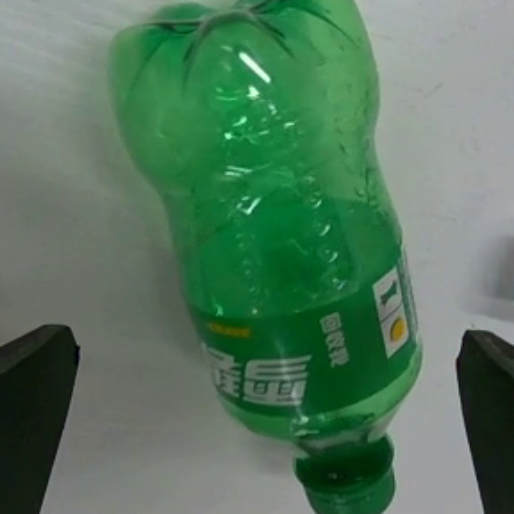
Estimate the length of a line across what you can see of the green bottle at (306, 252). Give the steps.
True size ≈ 5.5 cm
Edges: (183, 285), (399, 229)
Apparent size = √((399 − 183)² + (285 − 229)²) = 223 px
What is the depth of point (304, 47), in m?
0.15
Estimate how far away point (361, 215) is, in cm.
16.5
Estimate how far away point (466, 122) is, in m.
0.22
